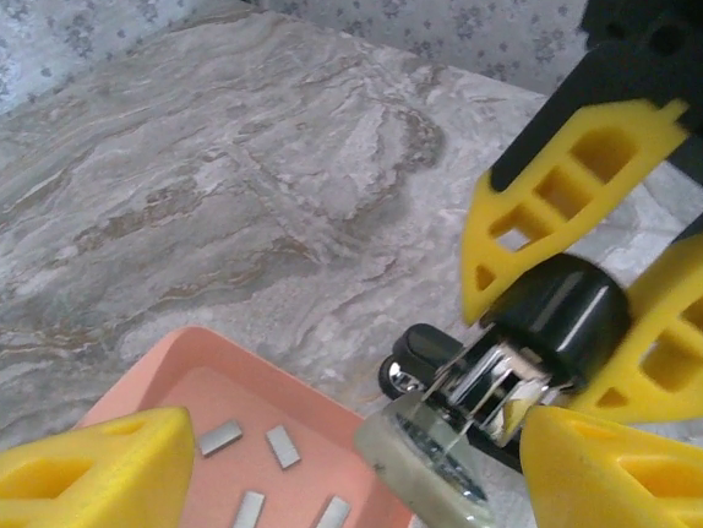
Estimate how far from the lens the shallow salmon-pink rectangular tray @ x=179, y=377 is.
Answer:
32.7 cm
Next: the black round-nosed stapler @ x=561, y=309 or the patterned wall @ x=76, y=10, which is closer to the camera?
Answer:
The black round-nosed stapler
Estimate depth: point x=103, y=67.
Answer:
57.6 cm
